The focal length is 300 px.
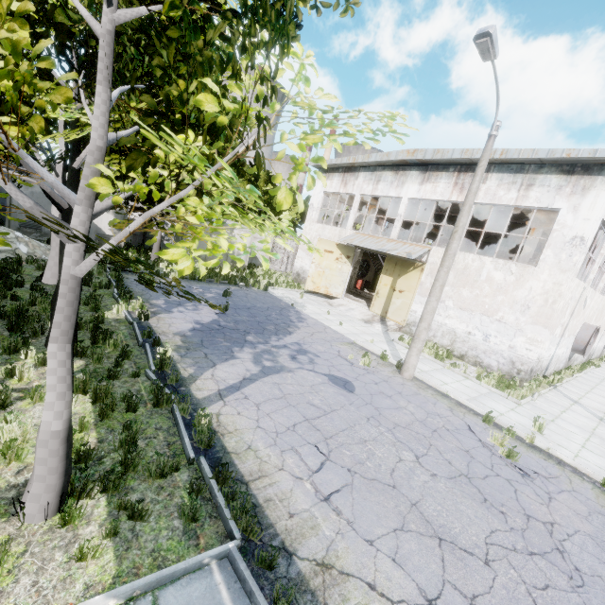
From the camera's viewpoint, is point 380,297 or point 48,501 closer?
point 48,501

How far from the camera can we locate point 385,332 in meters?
17.5

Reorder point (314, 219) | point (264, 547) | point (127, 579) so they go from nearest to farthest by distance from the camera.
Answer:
point (127, 579) → point (264, 547) → point (314, 219)

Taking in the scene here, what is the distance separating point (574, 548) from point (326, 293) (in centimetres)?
1811

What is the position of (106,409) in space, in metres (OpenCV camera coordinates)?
(-3.43, 1.88, 5.30)

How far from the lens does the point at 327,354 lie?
11.4 m

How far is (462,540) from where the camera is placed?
4.86 meters

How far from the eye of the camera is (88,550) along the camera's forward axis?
3359 millimetres

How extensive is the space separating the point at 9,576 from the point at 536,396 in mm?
16227

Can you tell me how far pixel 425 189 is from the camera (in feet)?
59.2

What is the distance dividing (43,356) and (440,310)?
1685cm

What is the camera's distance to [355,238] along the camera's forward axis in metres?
20.7

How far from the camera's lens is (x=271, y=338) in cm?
1152

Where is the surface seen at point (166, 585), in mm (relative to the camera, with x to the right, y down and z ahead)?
(-1466, 3060, 3270)

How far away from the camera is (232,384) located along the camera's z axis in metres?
7.61

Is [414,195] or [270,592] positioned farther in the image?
[414,195]

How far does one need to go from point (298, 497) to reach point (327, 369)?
5.44 meters

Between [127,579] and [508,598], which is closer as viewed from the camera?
[127,579]

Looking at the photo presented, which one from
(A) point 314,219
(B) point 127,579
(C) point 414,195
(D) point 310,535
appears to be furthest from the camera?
(A) point 314,219

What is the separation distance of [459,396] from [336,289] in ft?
41.9

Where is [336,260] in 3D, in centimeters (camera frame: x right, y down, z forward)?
(244, -305, 2195)

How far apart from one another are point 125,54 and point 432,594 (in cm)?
764

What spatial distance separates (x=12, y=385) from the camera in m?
5.57
